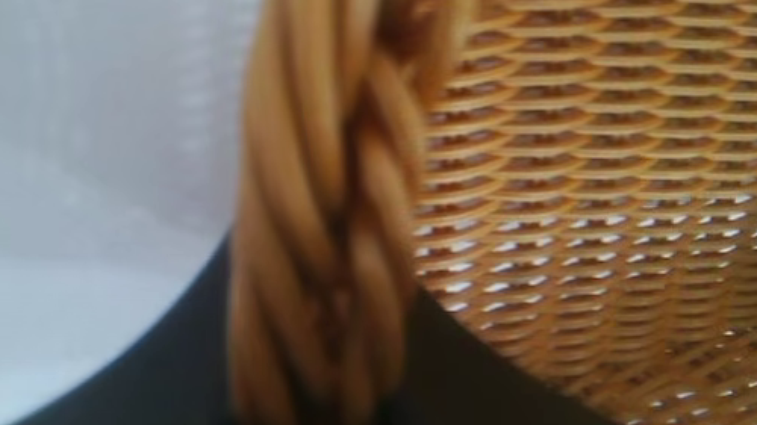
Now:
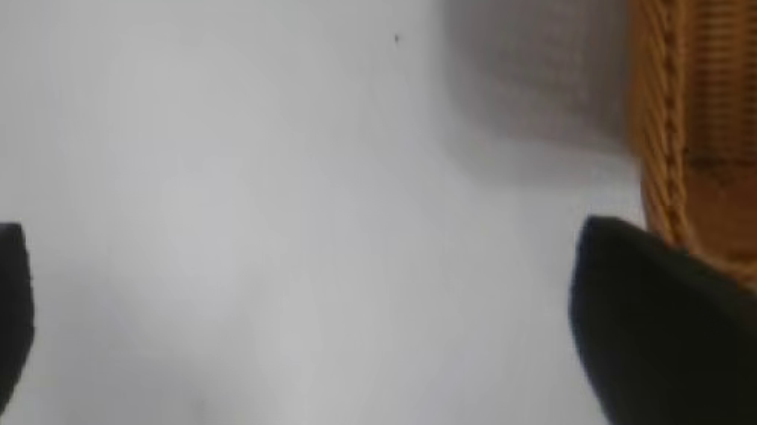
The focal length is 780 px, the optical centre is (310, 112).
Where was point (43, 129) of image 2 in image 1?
out of view
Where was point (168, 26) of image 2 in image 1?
out of view
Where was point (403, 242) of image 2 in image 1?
out of view
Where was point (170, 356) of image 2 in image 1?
out of view
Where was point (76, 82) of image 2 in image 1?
out of view
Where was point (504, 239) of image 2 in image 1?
out of view
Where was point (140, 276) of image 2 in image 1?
out of view
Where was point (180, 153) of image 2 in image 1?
out of view
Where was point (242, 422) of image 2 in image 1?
out of view
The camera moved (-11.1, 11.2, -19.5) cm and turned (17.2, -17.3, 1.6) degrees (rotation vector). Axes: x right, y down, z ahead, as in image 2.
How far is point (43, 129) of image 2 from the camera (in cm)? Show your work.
Same point in image 1: out of view, so can't triangulate
Estimated depth ≈ 37.1 cm
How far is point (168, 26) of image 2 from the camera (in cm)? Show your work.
Same point in image 1: out of view, so can't triangulate
Estimated depth ≈ 37.1 cm
